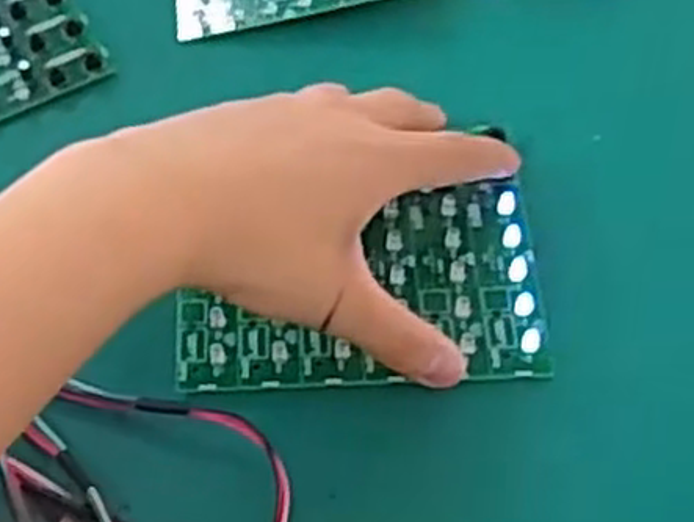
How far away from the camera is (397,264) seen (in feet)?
1.437

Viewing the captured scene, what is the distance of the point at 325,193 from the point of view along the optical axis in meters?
0.373

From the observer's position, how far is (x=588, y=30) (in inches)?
20.69

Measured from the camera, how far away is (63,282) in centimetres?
29.9

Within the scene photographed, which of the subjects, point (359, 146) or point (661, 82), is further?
point (661, 82)

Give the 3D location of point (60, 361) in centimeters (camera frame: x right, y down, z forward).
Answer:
(-7.8, 2.7, 30.1)

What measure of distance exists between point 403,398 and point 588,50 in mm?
199

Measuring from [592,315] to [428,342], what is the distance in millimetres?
70

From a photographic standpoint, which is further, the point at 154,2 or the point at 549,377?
the point at 154,2

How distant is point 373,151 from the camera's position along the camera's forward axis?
1.288 ft

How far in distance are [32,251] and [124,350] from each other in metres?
0.131

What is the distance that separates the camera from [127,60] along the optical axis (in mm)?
517

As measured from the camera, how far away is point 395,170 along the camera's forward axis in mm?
397

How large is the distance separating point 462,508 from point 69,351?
0.155 m

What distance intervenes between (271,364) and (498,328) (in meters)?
0.085

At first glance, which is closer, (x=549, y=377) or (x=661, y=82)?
(x=549, y=377)

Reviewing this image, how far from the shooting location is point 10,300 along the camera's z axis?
0.286 metres

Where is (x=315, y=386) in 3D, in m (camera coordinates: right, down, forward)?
(-0.012, 0.046, 0.412)

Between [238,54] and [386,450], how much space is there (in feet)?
0.714

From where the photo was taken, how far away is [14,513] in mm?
374

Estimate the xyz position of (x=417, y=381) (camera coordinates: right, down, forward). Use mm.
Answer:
(25, 44, 412)
